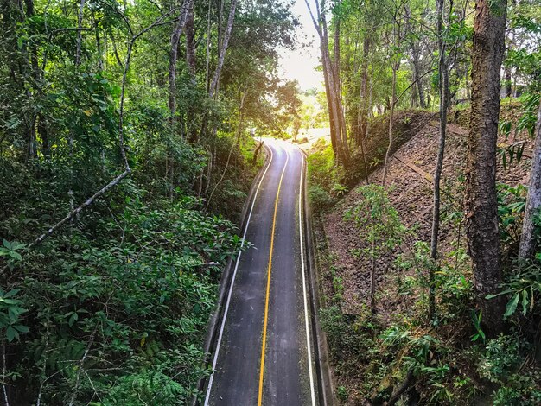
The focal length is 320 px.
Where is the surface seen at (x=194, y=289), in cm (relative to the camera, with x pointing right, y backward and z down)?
(-141, -594, 162)

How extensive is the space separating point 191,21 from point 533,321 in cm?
1677

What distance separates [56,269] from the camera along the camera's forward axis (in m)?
4.96

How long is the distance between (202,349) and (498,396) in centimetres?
929

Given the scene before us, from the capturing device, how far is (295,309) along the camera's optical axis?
14.7 m

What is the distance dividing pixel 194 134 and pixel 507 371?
16.2 m

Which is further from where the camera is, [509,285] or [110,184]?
[509,285]

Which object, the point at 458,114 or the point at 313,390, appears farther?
the point at 458,114

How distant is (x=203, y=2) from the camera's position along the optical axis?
50.0ft

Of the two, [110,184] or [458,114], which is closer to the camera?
[110,184]

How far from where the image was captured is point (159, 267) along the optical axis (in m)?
4.96

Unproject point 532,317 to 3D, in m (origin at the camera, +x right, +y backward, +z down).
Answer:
(4.71, -5.71, 2.06)

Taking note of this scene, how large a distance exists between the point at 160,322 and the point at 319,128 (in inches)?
2363

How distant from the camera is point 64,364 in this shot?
438 centimetres

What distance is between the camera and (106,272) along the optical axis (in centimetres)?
495

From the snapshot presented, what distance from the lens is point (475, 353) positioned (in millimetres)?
6312

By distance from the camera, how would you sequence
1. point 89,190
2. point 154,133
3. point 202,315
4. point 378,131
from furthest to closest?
1. point 378,131
2. point 202,315
3. point 154,133
4. point 89,190

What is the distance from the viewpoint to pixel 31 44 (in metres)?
5.77

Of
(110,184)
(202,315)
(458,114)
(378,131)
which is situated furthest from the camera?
(378,131)

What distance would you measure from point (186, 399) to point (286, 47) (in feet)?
67.4

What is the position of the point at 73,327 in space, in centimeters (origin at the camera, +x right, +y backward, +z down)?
(-334, -537, 211)

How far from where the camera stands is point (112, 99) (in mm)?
6453

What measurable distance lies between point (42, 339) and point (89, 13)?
963cm
